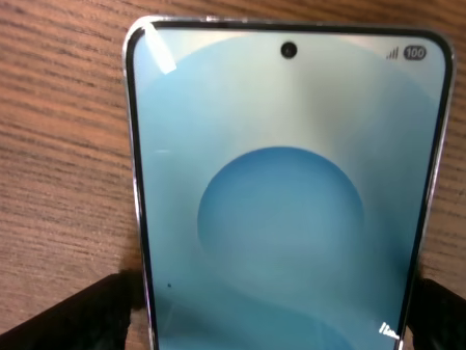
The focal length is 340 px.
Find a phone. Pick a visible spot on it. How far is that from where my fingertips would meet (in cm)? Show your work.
Where the fingertips would meet: pixel (271, 294), depth ≈ 9.5 cm
Phone: pixel (289, 111), depth ≈ 7.7 cm
Ahead = object depth - fingertip depth = 7.7 - 9.5 = -1.8 cm
Right of the fingertips ≈ 0.4 cm
Down from the fingertips ≈ -4.8 cm
Distance = sqrt(ahead^2 + right^2 + down^2) = sqrt((-1.8)^2 + 0.4^2 + (-4.8)^2) = 5.1 cm
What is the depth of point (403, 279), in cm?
9.1
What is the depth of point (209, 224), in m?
0.085
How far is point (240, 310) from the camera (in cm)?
9.2
